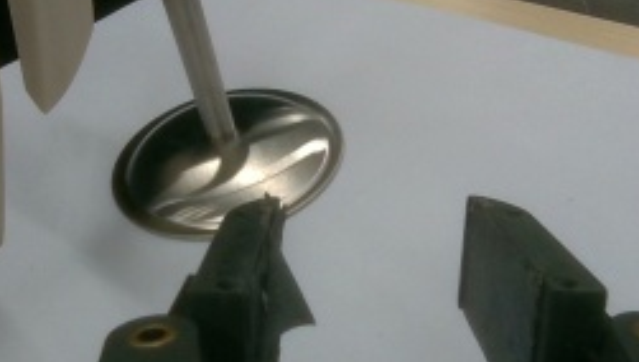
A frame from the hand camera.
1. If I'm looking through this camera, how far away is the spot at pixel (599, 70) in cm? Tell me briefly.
Close to 37.8 centimeters.
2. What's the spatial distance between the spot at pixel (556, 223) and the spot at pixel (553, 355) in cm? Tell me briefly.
~23.1 centimeters
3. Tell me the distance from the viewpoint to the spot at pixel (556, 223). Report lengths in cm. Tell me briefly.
About 28.2 centimeters.
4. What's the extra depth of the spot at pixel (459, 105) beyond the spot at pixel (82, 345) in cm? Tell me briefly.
10.9 centimeters more distance.
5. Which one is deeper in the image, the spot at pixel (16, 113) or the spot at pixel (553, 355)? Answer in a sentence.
The spot at pixel (16, 113) is further away.
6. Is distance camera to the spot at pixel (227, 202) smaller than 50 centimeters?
yep
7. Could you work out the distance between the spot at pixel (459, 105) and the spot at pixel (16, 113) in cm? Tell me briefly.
32.2 centimeters or so.
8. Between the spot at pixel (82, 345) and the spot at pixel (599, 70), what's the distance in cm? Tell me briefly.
36.0 centimeters or so.
